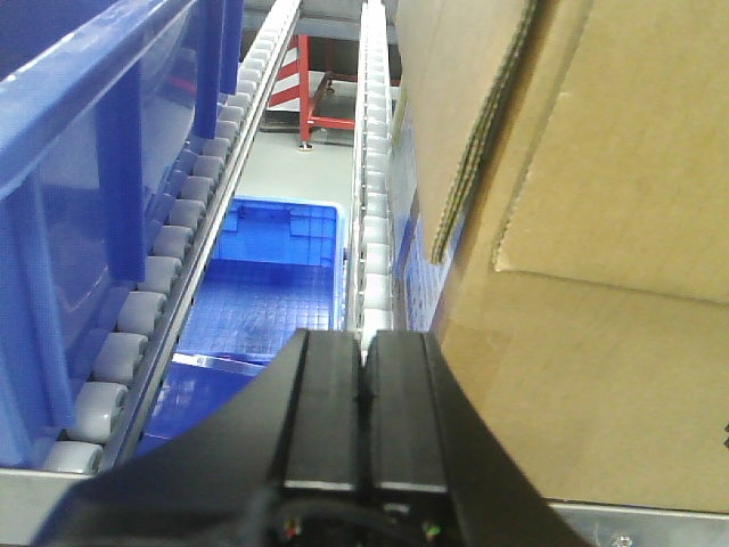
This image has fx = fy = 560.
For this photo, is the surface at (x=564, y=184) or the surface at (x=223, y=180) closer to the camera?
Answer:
The surface at (x=564, y=184)
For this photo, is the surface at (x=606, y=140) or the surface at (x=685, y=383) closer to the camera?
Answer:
The surface at (x=606, y=140)
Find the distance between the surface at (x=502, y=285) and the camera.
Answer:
~19.5 cm
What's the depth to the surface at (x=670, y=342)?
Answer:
~20.9 cm
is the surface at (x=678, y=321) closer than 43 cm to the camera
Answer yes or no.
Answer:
Yes
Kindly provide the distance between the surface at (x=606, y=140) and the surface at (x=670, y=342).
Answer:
~9.1 cm
